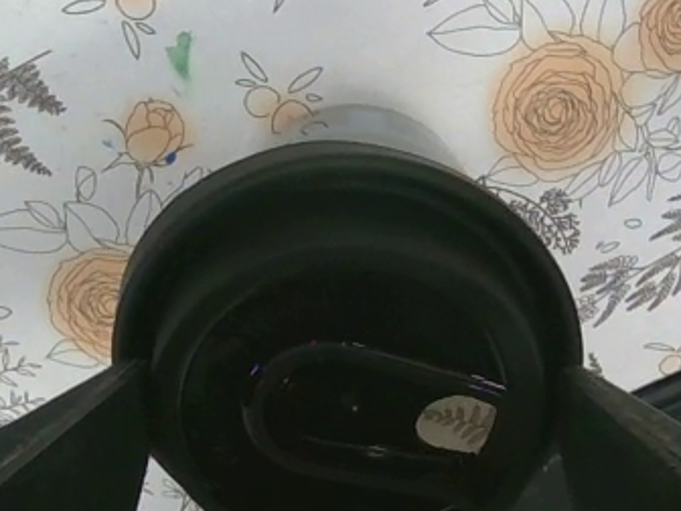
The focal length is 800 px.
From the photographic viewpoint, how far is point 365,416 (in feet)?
0.466

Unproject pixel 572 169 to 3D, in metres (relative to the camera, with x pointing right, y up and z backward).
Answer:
(0.071, 0.026, -0.241)

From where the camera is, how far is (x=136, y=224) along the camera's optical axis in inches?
9.38

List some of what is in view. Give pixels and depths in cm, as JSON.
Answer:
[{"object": "lidded cup", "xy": [345, 353], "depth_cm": 13.6}]

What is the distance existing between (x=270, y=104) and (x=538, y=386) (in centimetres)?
12.2

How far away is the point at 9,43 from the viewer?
0.707 ft

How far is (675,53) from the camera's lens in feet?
0.751

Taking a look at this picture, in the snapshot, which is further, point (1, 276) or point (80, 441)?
point (1, 276)

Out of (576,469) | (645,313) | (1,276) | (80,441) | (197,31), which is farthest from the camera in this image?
(645,313)

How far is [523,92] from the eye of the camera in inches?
9.06

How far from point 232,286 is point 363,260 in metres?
0.022

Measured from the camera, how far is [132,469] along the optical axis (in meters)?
0.141

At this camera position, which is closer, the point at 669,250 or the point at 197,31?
the point at 197,31

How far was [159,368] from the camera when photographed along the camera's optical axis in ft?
0.453

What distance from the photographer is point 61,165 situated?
230 mm

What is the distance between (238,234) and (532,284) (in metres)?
0.054

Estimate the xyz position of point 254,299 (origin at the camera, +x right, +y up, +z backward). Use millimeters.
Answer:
(-14, -7, -132)

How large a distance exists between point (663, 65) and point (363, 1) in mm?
89
